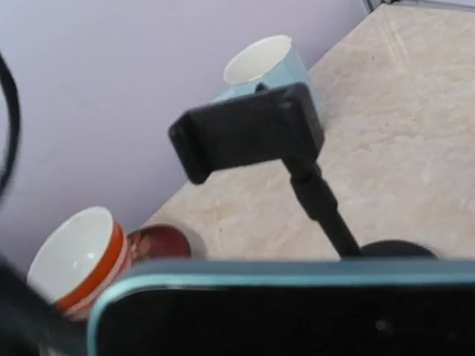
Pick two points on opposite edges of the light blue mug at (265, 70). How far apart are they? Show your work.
True span: about 9.5 cm
Opposite edges: (229, 62), (311, 80)
Span in the image = sqrt((311 - 229)^2 + (80 - 62)^2) = 84 px
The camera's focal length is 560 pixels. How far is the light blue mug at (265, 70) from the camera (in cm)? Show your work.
Distance = focal length * true span / span in the image = 560 * 9.5 / 84 = 63.3 cm
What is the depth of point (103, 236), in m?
0.559
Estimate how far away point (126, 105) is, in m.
0.661
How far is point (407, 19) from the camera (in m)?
0.744
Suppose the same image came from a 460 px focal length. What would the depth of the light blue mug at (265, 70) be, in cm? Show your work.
Distance = focal length * true span / span in the image = 460 * 9.5 / 84 = 52.0 cm
